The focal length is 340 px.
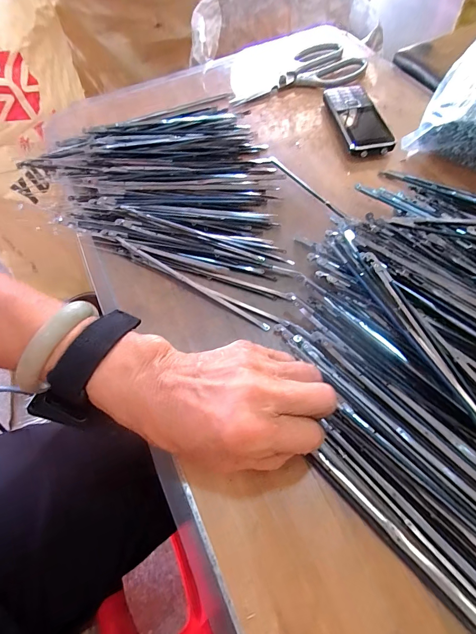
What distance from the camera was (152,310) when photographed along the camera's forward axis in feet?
1.032

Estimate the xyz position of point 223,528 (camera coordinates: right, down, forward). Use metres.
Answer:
(-0.009, 0.142, 0.225)

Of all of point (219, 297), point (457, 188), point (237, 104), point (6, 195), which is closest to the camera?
point (219, 297)

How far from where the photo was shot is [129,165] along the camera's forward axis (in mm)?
375

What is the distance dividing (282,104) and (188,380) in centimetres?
41.6

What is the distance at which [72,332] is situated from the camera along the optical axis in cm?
21.5

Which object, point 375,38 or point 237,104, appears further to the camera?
point 375,38

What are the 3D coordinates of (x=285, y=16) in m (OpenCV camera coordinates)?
(0.105, -0.665, 0.742)

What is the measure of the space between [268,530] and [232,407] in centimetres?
10.1

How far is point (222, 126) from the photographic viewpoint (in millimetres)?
406

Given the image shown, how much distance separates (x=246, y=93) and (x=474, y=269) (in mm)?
371

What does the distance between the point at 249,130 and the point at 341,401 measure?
343 mm

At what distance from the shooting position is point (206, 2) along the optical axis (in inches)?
25.57

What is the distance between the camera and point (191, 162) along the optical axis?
0.382 m

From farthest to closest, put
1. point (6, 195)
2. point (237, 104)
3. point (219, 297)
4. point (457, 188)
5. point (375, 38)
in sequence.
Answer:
point (6, 195) > point (375, 38) > point (237, 104) > point (457, 188) > point (219, 297)

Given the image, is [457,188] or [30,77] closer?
[457,188]

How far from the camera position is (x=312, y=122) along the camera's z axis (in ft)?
1.382

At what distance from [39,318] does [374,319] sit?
0.773 ft

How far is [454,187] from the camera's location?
35.3 cm

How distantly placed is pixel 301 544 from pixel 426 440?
107 mm

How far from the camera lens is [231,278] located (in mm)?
317

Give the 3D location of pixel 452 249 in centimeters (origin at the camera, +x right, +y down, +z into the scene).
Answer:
(18.0, -5.6, 28.2)

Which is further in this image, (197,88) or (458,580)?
(197,88)
